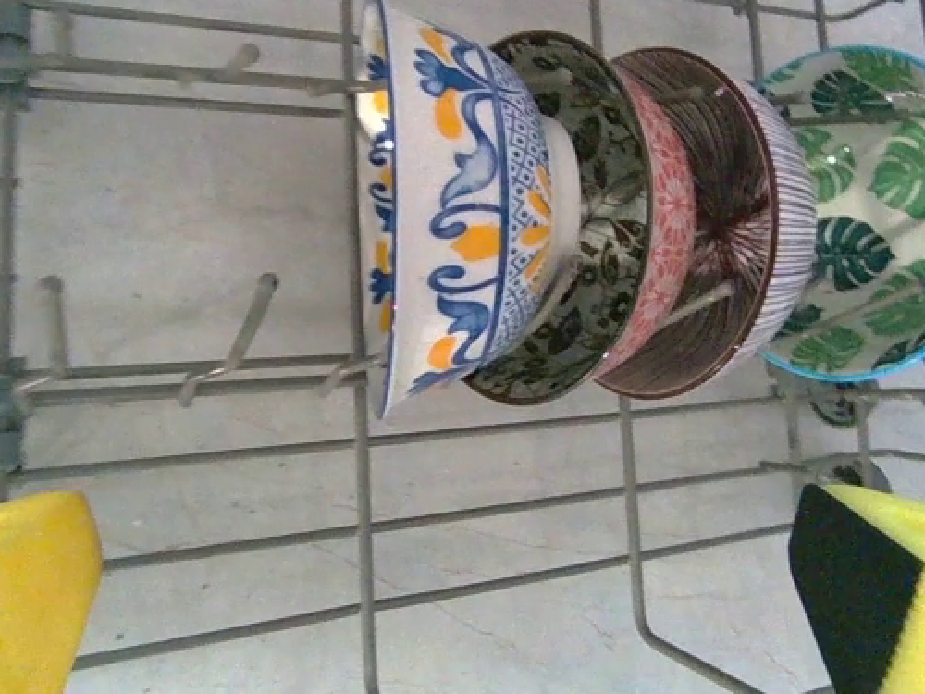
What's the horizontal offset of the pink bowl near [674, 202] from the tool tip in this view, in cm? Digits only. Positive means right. 6.2
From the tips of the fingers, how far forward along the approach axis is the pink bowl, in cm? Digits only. 11.3
